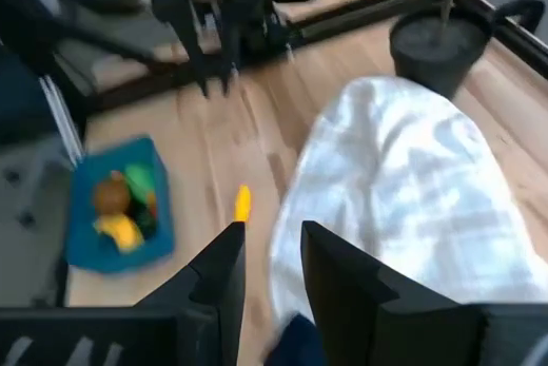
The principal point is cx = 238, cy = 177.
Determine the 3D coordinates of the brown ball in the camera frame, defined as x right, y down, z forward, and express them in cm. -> (-18.3, 2.2, 46.3)
